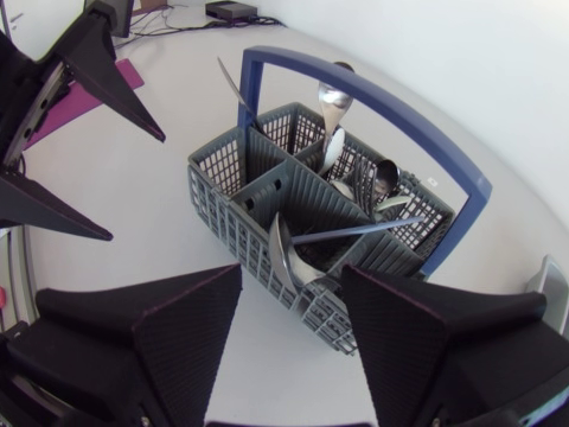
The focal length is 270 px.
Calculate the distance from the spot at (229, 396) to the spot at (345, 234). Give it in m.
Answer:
0.198 m.
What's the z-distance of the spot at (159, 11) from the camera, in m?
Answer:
1.012 m.
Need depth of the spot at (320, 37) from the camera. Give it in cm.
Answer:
75.1 cm.
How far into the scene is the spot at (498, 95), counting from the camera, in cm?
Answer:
42.4 cm.
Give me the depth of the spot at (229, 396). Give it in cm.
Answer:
22.2 cm.
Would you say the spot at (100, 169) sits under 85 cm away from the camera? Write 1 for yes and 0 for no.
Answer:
1
